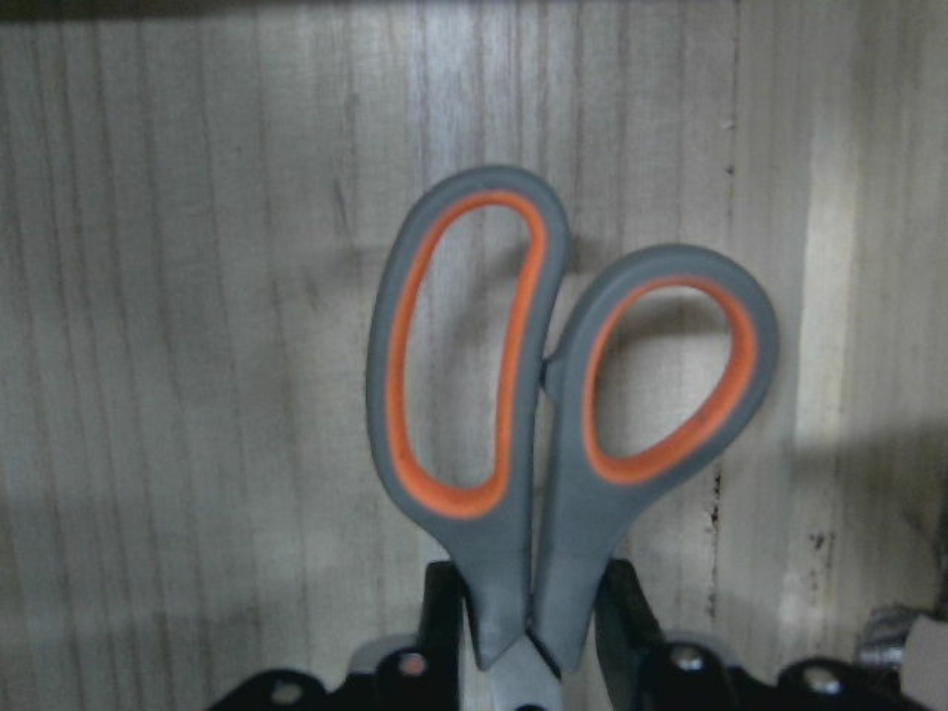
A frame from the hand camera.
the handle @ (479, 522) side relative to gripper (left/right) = Left
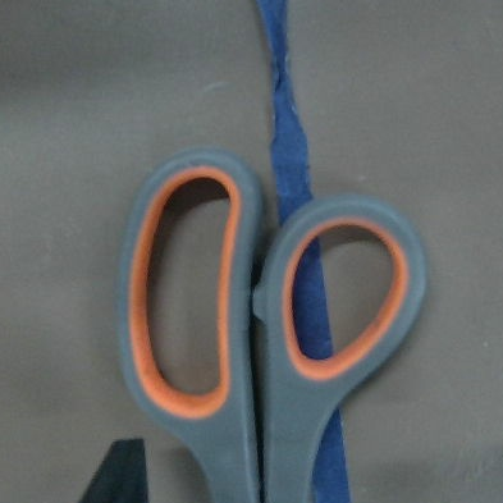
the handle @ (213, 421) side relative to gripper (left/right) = Left
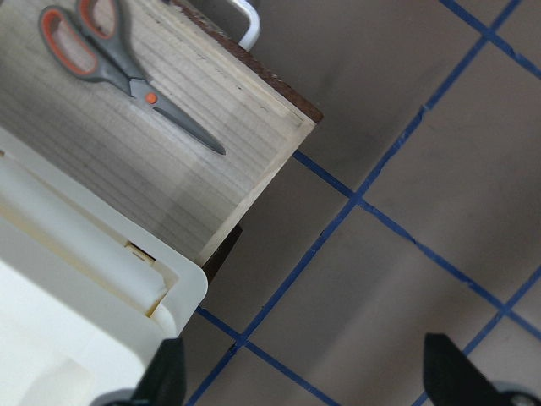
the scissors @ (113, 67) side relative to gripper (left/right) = Left
